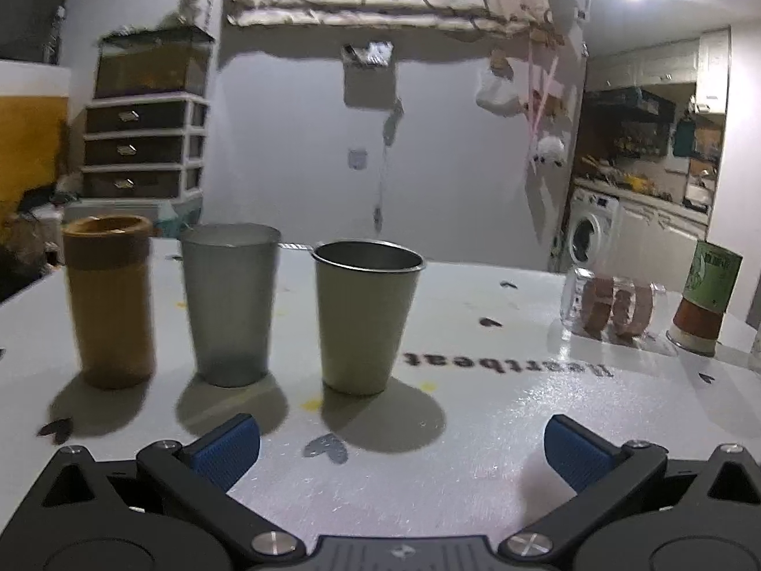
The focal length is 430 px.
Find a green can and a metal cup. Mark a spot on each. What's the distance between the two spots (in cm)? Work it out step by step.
Green can: pixel (713, 274), depth ~ 45.7 cm
Metal cup: pixel (366, 279), depth ~ 28.1 cm
Difference across the image ~ 43.3 cm
Depth difference = 45.7 - 28.1 = 17.6 cm
Straight-line distance = sqrt(difference across the image**2 + depth difference**2) = sqrt(43.3**2 + 17.6**2) = 46.7 cm
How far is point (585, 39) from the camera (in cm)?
110.3
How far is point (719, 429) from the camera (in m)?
0.321
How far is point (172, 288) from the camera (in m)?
0.474
